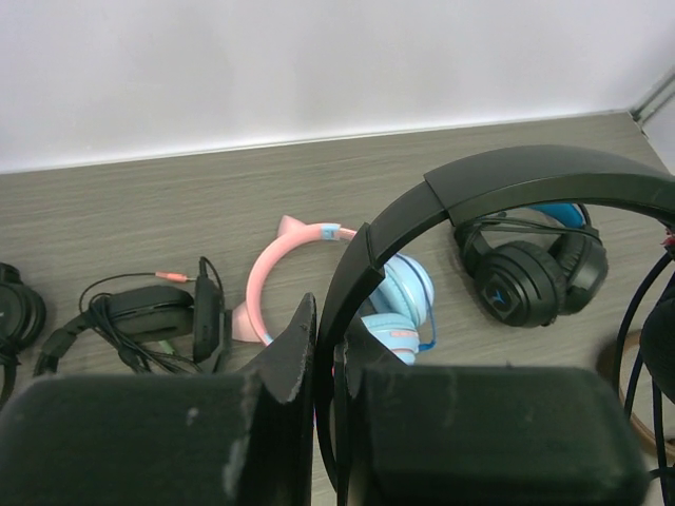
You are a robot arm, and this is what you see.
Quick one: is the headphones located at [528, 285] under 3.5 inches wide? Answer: No
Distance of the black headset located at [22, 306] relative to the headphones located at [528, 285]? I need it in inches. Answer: 19.8 inches
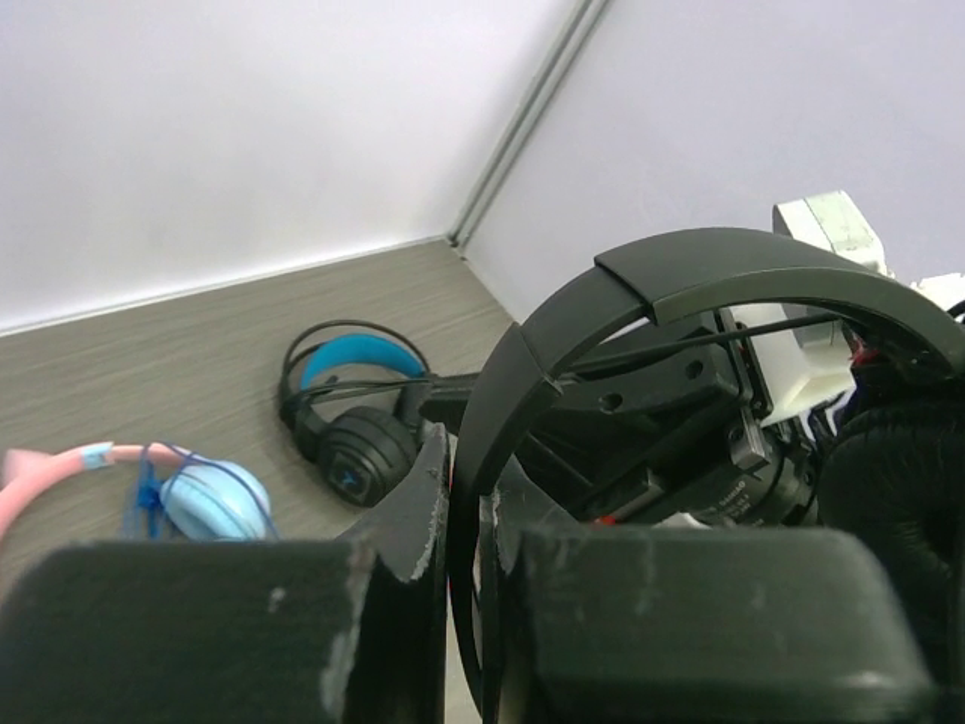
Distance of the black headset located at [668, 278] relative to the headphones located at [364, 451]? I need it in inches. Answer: 18.6 inches
